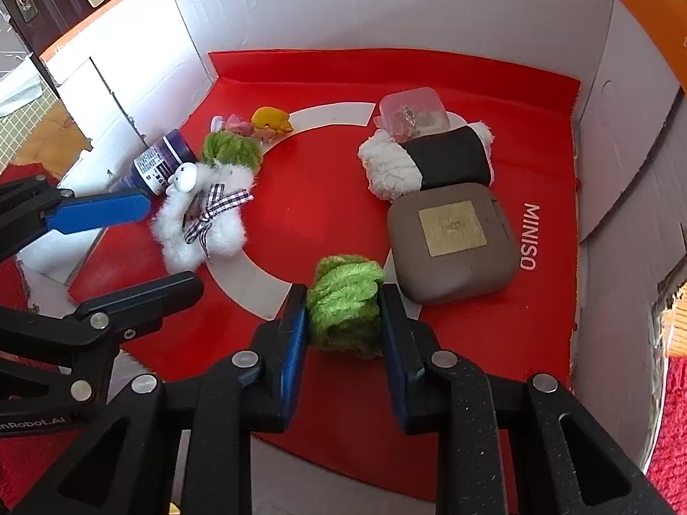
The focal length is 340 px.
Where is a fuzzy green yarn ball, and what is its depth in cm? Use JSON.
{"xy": [344, 311], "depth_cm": 9.7}
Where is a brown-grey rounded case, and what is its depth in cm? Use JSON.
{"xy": [453, 243], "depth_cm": 11.7}
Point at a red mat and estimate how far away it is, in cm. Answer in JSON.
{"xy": [322, 211], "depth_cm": 16.1}
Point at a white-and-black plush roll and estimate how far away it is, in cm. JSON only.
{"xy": [431, 162], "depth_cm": 14.3}
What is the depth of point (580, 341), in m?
0.099
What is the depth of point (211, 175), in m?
0.157
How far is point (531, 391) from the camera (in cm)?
6.0
